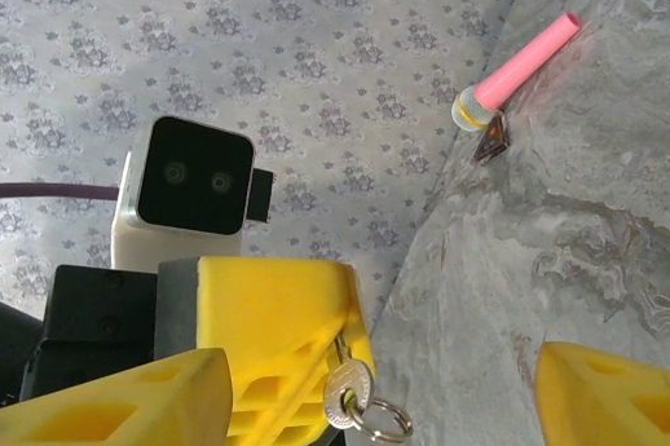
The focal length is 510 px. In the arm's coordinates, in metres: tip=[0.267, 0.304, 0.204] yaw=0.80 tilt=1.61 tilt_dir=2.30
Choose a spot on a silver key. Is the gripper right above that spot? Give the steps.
Silver key: pixel (351, 396)
Going straight down, the gripper lands: below the image
Offset right in the image ~ -0.020 m
Offset up in the image ~ 0.014 m
Image right, in the arm's axes = (cos(yaw), sin(yaw)) = (cos(0.80), sin(0.80)) = (0.697, 0.717)
Image up, in the arm's axes = (-sin(yaw), cos(yaw)) = (-0.717, 0.697)
Move = offset right * image right + offset up * image up = -0.020 * (0.697, 0.717) + 0.014 * (-0.717, 0.697) = (-0.024, -0.005) m
New position = tip + move = (0.267, 0.304) + (-0.024, -0.005) = (0.243, 0.299) m
Length of the move = sqrt((-0.024)**2 + (-0.005)**2) = 0.025 m
Lined up (within 0.02 m)? 0.025 >= 0.02, so no
